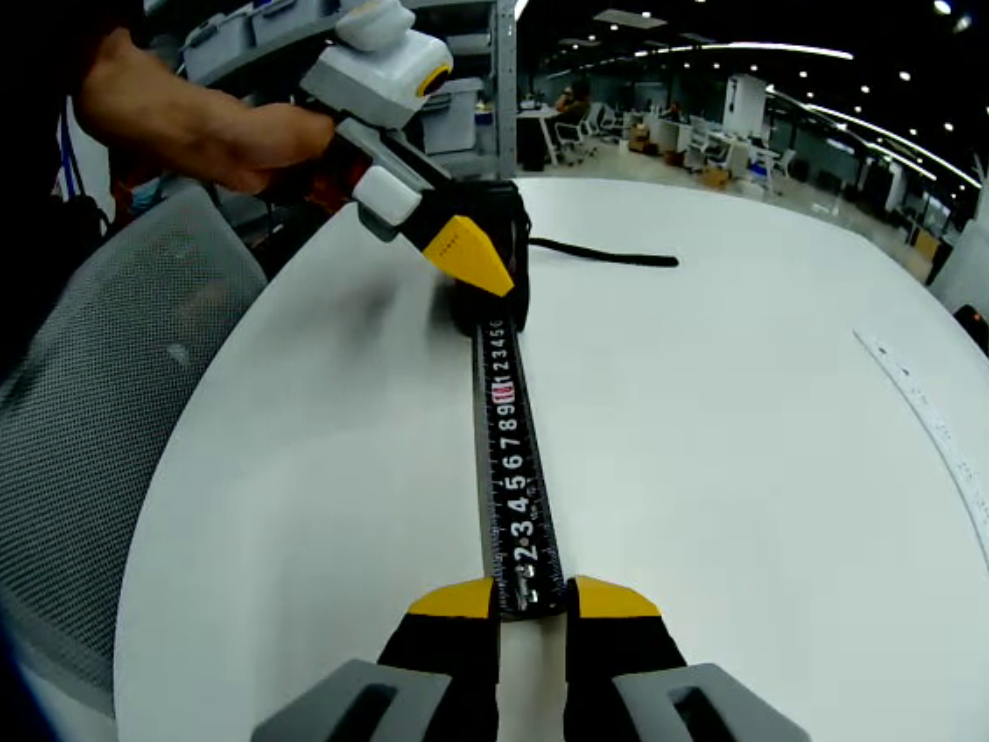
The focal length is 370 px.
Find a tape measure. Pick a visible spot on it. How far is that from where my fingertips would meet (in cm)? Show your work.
Where the fingertips would meet: at (547, 566), depth ≈ 12.5 cm
Tape measure: at (527, 573), depth ≈ 11.1 cm
Forward = object depth − fingertip depth = 11.1 − 12.5 = -1.4 cm
Right of the fingertips ≈ -0.7 cm
Down from the fingertips ≈ -0.5 cm
Distance = √(forward² + right² + down²) = √((-1.4)² + (-0.7)² + (-0.5)²) = 1.6 cm
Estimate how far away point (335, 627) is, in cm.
10.8
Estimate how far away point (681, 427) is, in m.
0.181
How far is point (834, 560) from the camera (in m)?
0.124
